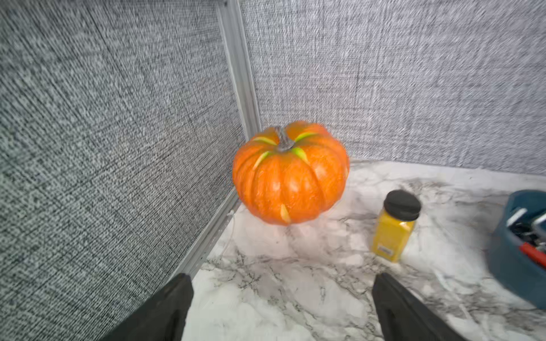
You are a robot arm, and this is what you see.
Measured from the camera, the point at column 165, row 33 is 295 mm away.
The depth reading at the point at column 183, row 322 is 90 mm.
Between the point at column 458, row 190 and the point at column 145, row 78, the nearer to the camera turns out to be the point at column 145, row 78.
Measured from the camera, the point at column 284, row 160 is 292 mm away.
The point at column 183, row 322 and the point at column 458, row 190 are 484 mm apart.
